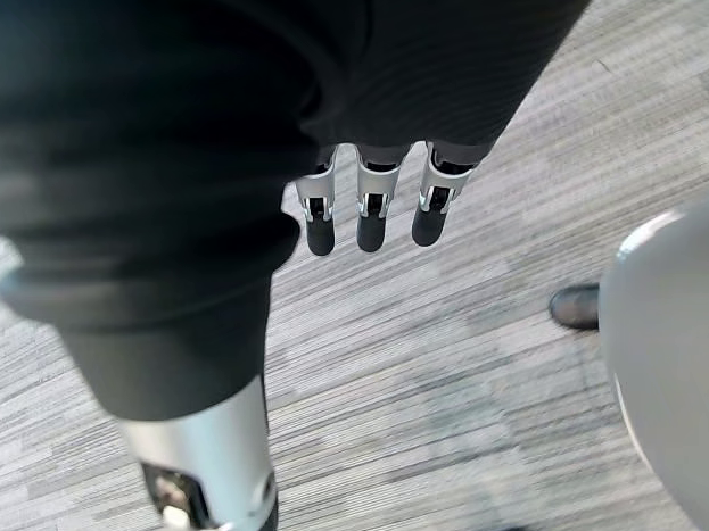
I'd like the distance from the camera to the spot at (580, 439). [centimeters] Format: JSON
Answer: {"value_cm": 49.3}
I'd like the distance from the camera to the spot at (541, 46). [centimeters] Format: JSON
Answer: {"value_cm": 6.7}
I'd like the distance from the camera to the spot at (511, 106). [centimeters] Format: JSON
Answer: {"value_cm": 8.5}
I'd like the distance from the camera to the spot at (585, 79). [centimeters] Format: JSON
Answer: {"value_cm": 58.7}
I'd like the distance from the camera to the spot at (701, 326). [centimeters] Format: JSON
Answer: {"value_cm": 18.3}
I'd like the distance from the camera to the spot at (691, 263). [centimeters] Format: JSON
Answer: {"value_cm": 19.1}
